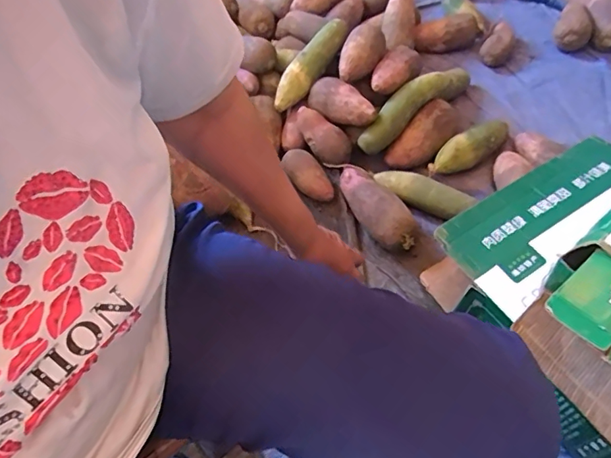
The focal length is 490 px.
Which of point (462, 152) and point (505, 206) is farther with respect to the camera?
point (462, 152)

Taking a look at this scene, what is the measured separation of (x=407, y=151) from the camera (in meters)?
0.89

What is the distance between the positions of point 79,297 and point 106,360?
2.17 inches

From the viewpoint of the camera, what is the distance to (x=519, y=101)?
98.9cm

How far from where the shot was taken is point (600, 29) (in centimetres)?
101.3

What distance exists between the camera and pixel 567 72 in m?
1.03

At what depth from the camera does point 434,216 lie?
851mm

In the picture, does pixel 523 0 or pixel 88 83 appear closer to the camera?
pixel 88 83

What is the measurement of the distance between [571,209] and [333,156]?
400 millimetres

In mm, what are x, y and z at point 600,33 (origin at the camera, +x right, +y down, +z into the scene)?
(604, -401, 1014)

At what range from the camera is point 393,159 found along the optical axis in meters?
0.92

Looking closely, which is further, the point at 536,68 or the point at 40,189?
the point at 536,68

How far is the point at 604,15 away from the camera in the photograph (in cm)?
100.0

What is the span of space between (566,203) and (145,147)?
62.1cm

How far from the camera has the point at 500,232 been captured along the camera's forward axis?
683 millimetres

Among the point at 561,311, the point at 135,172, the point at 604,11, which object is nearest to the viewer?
the point at 135,172

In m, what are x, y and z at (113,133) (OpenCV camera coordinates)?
(-0.098, -0.049, 0.252)

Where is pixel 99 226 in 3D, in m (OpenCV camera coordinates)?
(-0.108, -0.001, 0.258)

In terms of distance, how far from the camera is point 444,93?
0.92m

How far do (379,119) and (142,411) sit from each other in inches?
25.72

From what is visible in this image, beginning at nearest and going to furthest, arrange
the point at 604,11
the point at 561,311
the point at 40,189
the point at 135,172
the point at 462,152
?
the point at 40,189 < the point at 135,172 < the point at 561,311 < the point at 462,152 < the point at 604,11

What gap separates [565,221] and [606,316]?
241 mm

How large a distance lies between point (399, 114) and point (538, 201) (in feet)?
0.95
